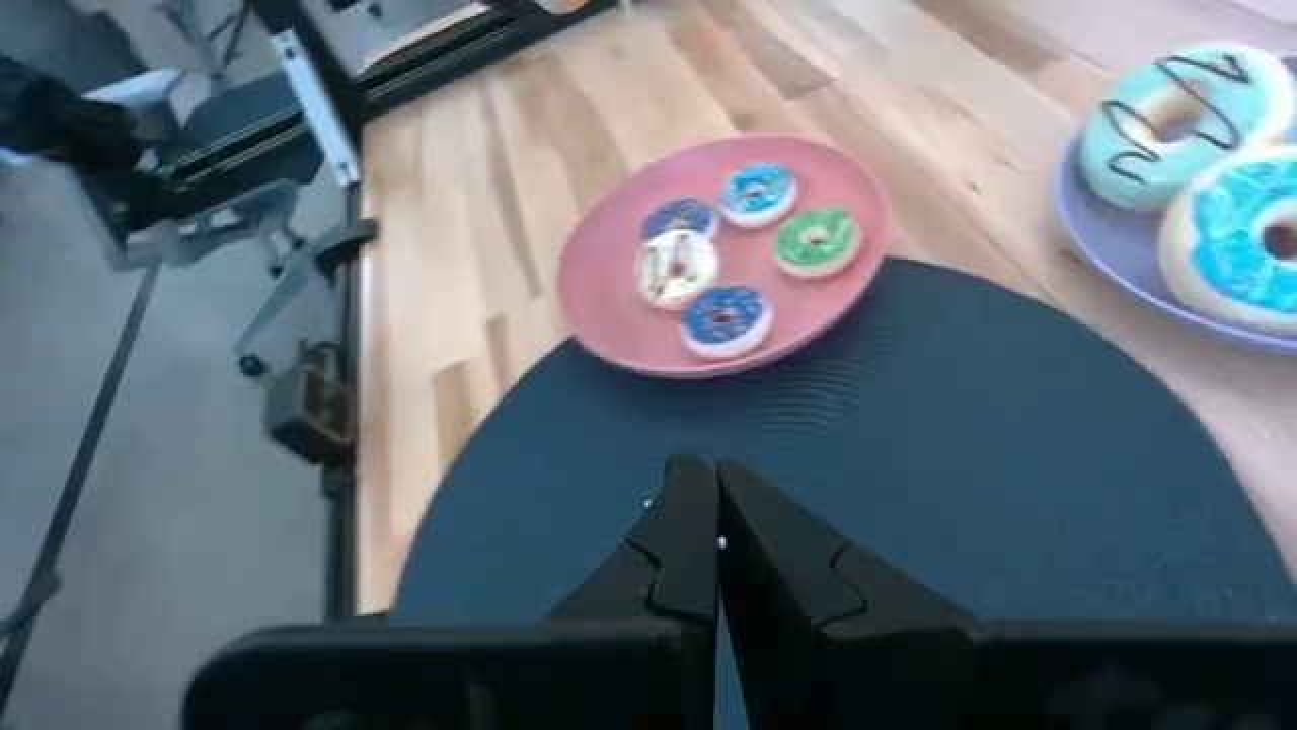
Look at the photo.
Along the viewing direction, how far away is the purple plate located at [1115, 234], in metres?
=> 0.331
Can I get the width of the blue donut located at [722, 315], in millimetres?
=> 44
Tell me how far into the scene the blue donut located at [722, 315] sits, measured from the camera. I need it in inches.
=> 14.3
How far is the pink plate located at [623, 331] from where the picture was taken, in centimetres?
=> 38.7
